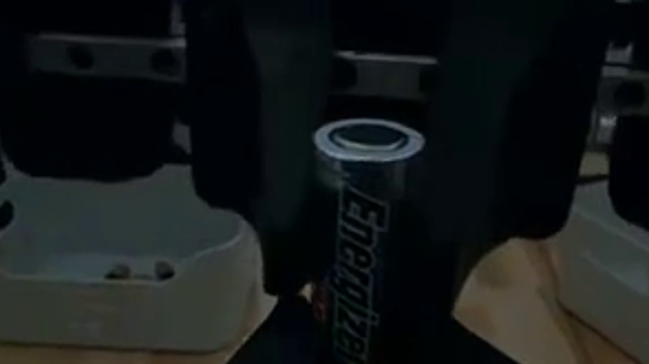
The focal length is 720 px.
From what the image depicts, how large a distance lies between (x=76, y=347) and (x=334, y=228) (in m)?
0.433

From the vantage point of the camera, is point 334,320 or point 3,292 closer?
point 334,320

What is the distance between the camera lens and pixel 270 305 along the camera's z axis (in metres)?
0.524

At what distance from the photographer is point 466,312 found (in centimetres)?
51.7

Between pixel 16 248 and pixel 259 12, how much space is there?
0.464m

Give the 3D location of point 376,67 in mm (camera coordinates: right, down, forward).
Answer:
(11, -25, 159)

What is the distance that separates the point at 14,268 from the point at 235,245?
0.668 feet

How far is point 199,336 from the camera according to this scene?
460mm

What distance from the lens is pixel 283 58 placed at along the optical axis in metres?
0.126

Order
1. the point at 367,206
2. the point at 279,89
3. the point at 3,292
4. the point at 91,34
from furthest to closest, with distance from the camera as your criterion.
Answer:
the point at 3,292 → the point at 91,34 → the point at 279,89 → the point at 367,206

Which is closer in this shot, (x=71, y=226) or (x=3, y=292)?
(x=3, y=292)

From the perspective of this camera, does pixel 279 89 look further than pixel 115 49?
No

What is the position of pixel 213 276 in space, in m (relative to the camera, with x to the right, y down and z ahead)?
(-0.070, 0.059, 0.441)

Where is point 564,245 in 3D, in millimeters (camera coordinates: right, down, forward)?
(165, 45, 504)

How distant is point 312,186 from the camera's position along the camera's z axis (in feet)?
0.304

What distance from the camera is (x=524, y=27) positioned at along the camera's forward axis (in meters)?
0.136

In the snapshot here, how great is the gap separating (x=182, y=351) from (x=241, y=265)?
73 millimetres

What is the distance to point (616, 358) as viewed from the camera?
18.41 inches

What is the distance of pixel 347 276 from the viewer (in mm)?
91

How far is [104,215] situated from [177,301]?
6.26 inches

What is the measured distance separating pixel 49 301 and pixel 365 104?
0.356 meters

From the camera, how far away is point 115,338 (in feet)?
1.522

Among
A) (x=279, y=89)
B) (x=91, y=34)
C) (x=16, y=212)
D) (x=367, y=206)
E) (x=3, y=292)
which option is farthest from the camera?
(x=16, y=212)
